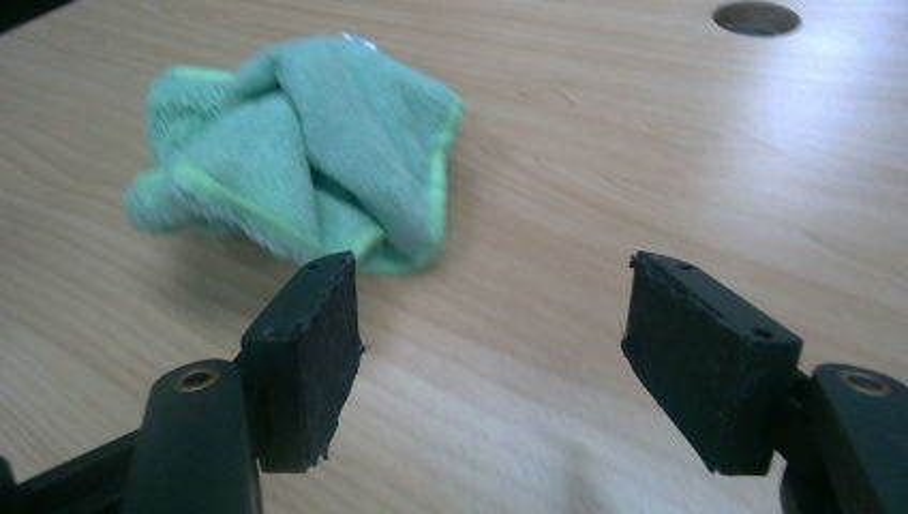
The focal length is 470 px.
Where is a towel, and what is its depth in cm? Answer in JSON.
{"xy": [300, 142], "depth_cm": 17.6}
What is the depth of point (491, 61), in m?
0.29
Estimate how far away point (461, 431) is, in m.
0.15
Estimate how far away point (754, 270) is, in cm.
17.8
